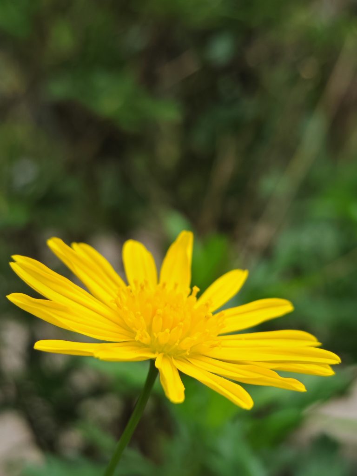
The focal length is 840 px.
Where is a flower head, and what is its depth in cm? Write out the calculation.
Pixel: (169, 319)
Opposite edges: (12, 267), (331, 369)
Apparent span = √((331 - 12)² + (369 - 267)²) = 335 px
Actual span ≈ 5.1 cm
Distance = focal length × actual span / apparent span = 840 × 5.1 / 335 = 12.8 cm
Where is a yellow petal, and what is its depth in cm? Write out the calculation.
Pixel: (275, 354)
Opposite edges: (206, 353), (339, 357)
Apparent span = √((339 - 206)² + (357 - 353)²) = 133 px
Actual span ≈ 1.9 cm
Distance = focal length × actual span / apparent span = 840 × 1.9 / 133 = 12.0 cm
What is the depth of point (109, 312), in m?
0.130
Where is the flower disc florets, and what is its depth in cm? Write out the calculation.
Pixel: (168, 319)
Opposite edges: (115, 300), (216, 336)
Apparent span = √((216 - 115)² + (336 - 300)²) = 107 px
Actual span ≈ 1.7 cm
Distance = focal length × actual span / apparent span = 840 × 1.7 / 107 = 13.3 cm
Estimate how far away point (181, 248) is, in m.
0.149
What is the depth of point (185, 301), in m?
0.137
